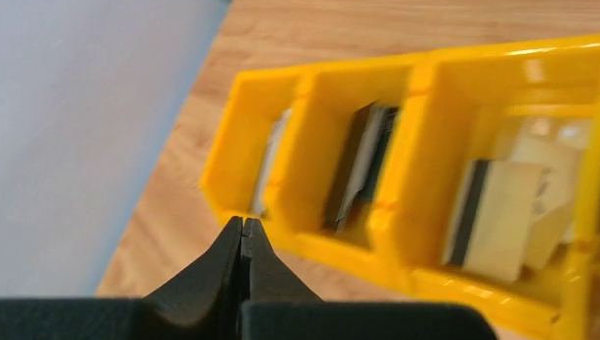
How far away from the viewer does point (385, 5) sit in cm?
48.5

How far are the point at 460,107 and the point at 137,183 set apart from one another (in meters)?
0.587

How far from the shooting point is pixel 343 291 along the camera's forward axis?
39.9cm

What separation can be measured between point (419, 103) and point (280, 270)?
24.9cm

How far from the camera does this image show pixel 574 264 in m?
0.229

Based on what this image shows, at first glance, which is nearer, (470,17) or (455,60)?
(455,60)

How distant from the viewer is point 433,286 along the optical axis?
0.304 m

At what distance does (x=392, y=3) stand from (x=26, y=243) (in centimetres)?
65.3

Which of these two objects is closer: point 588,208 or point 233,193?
point 588,208

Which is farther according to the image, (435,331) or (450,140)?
(450,140)

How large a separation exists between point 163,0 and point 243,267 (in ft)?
2.292

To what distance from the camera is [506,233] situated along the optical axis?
12.19 inches

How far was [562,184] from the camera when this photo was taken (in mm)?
300

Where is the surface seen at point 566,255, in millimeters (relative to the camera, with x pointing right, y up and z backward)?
(172, -56, -289)

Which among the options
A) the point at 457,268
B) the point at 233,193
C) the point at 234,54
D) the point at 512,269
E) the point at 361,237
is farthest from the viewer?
the point at 234,54

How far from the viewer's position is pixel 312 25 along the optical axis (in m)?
0.562

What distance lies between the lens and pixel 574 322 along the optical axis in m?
0.242

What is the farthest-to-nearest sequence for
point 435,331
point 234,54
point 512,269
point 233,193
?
point 234,54
point 233,193
point 512,269
point 435,331

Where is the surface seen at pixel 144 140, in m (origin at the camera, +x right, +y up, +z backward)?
(-0.277, 0.053, -0.731)

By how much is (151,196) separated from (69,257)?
0.184 meters

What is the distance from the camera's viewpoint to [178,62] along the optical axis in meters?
0.734

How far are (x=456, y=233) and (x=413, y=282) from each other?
5.3 cm

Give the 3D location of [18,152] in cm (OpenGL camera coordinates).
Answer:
(-43.2, 2.7, -61.1)
